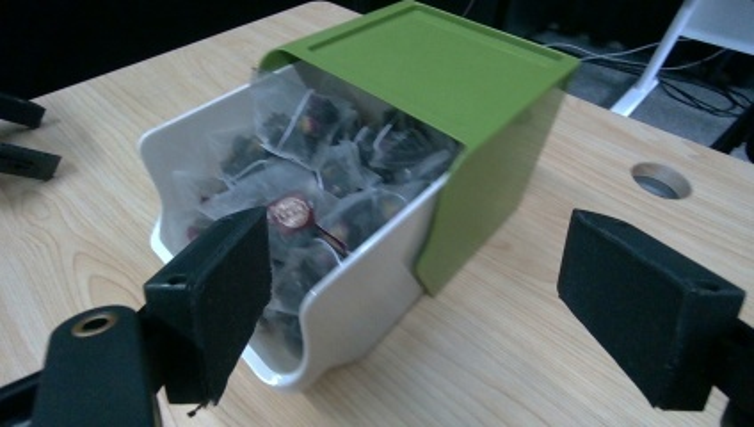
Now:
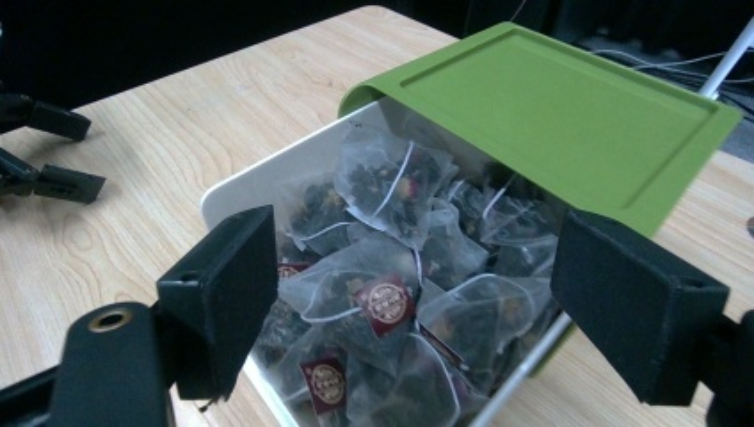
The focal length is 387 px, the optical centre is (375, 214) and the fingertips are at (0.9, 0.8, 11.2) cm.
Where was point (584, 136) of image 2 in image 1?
[454, 81]
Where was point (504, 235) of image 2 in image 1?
[388, 158]
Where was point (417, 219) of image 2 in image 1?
[317, 149]
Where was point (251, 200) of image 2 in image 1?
[184, 146]
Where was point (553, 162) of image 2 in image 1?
[424, 99]
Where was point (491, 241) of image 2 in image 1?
[380, 165]
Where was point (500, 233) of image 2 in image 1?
[385, 157]
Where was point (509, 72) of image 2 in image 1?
[404, 38]
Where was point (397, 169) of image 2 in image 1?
[299, 110]
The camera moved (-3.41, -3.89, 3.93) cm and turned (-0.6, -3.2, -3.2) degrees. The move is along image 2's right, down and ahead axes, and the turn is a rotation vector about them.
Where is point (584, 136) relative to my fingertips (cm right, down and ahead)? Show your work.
In image 1: (454, 81)
Lens distortion: small
With the camera's turn undone = (454, 81) rotated by (0.6, 3.2, 3.2) degrees = (485, 80)
Disparity in x = 485 - 584 = -99 px
Pixels from centre = 485 - 375 = 110 px
Depth = (focal length * move right - pixels from centre * move ahead) / disparity = (387 * (-3.41) - 110 * 3.93) / (-99) = (-1319.67 - 432.3) / (-99) = -1751.97 / (-99) = 17.7 cm
Right of the camera = (x - centre x) * depth / focal length = (584 - 375) * 17.7 / 387 = 9.6 cm
Down from the camera = (y - centre y) * depth / focal length = (136 - 214) * 17.7 / 387 = -3.6 cm
Offset = (right, down, depth) - fingertips = (9.6, -3.6, 17.7) - (0.9, 0.8, 11.2) = (8.7, -4.4, 6.5) cm
If I closed now, would that point be between the fingertips? no
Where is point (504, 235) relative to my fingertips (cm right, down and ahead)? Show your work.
In image 1: (388, 158)
Lens distortion: small
With the camera's turn undone = (388, 158) rotated by (0.6, 3.2, 3.2) degrees = (413, 155)
Disparity in x = 413 - 504 = -91 px
Pixels from centre = 413 - 375 = 38 px
Depth = (focal length * move right - pixels from centre * move ahead) / disparity = (387 * (-3.41) - 38 * 3.93) / (-91) = (-1319.67 - 149.34) / (-91) = -1469.01 / (-91) = 16.1 cm
Right of the camera = (x - centre x) * depth / focal length = (504 - 375) * 16.1 / 387 = 5.4 cm
Down from the camera = (y - centre y) * depth / focal length = (235 - 214) * 16.1 / 387 = 0.9 cm
Offset = (right, down, depth) - fingertips = (5.4, 0.9, 16.1) - (0.9, 0.8, 11.2) = (4.5, 0.1, 4.9) cm
If I closed now, would that point be between the fingertips? no
